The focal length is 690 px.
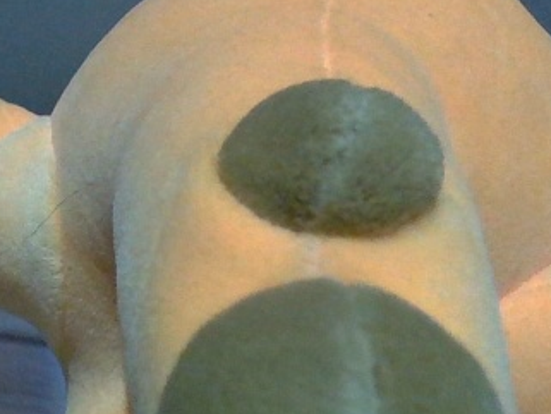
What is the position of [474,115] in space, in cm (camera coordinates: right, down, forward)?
(3.2, -1.5, 11.2)

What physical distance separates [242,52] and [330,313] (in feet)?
0.138

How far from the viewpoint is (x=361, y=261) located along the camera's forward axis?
64 millimetres

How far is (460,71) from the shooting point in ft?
0.376

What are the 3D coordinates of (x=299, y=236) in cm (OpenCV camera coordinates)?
(0.2, 0.3, 6.5)

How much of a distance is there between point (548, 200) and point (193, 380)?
8.2cm

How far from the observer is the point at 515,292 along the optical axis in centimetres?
11.6

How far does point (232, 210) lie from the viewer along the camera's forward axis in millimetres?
67

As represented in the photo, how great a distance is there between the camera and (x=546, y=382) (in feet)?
0.359

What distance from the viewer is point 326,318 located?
0.199ft

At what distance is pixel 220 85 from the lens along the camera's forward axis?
82mm

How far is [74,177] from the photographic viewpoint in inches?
4.79

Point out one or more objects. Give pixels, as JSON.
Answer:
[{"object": "orange-yellow plush animal", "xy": [340, 282]}]

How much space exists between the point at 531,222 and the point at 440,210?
54mm

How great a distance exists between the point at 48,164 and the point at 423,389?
93mm
